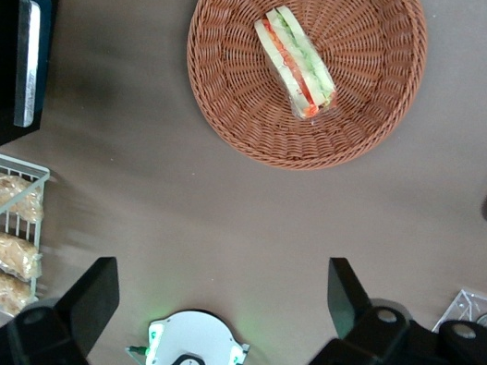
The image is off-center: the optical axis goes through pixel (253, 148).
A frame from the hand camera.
How far is the sandwich from the fingertips along the camera's axes (x right, y down, z forward)? Express x, y, z in metres as the signed offset from the fingertips to it.
=> 0.060, -0.151, 0.250
